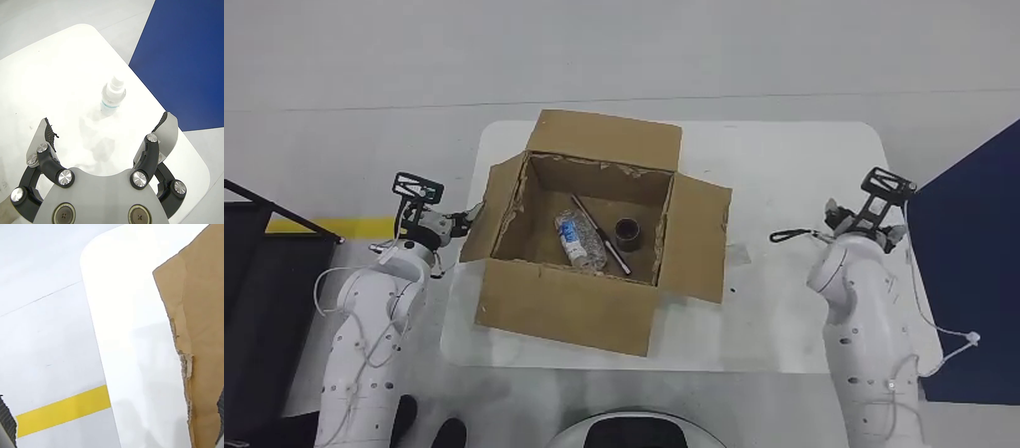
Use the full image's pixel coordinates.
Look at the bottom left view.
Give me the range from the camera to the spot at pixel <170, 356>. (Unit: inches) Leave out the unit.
10.0
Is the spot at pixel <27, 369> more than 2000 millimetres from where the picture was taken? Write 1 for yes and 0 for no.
0
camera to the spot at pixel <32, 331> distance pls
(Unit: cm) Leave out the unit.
125.3
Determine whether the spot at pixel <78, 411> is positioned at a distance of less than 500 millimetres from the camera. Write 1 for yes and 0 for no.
0
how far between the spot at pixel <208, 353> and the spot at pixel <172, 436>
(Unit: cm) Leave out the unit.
10.1
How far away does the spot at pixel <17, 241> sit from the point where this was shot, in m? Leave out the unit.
1.638
